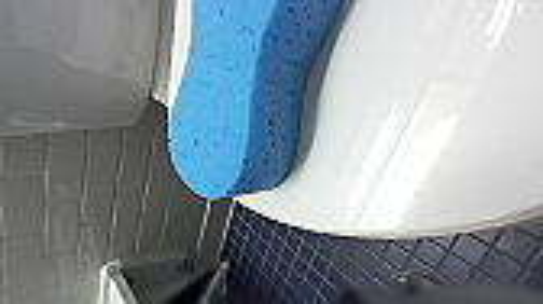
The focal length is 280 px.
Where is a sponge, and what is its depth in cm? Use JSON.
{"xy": [260, 37], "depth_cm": 18.9}
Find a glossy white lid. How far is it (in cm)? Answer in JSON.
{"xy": [418, 166], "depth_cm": 16.9}
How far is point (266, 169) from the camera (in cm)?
21.9
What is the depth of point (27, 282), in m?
0.699
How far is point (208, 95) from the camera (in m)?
0.232
